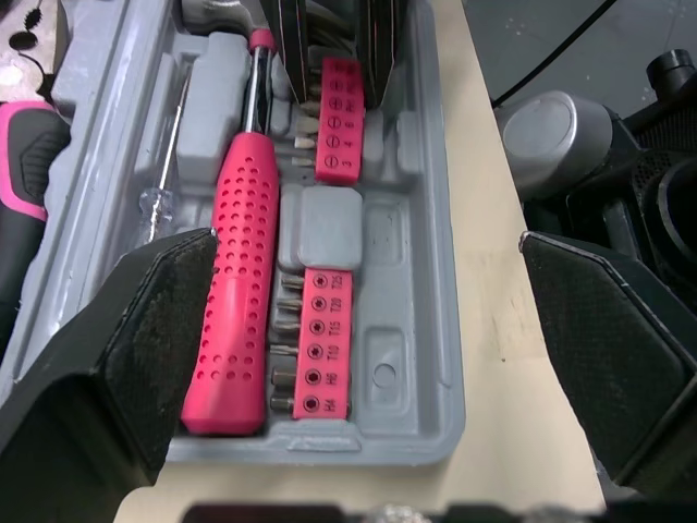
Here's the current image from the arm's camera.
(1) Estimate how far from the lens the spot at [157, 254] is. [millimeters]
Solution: 75
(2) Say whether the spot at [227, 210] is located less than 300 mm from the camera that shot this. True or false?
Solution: True
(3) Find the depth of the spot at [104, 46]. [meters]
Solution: 0.153
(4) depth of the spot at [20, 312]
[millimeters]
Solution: 120
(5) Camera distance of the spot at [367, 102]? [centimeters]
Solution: 16.5
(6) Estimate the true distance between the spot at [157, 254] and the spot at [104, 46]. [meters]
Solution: 0.123
